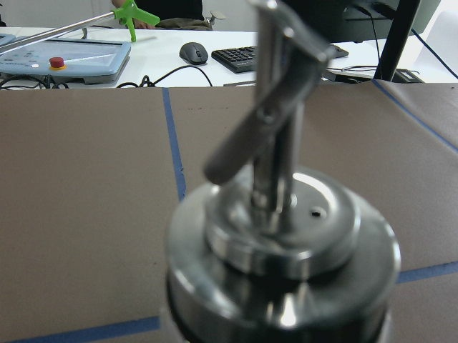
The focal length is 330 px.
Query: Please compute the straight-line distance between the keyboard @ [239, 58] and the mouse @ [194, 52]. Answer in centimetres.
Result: Approx. 12.8 cm.
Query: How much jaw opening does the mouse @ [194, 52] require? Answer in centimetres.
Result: Approx. 8.2 cm.
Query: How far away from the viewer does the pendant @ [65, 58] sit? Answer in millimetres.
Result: Approx. 794 mm.
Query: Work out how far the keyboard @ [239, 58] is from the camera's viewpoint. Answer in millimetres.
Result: Approx. 935 mm.
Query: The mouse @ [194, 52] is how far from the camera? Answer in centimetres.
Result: Approx. 92.9 cm.
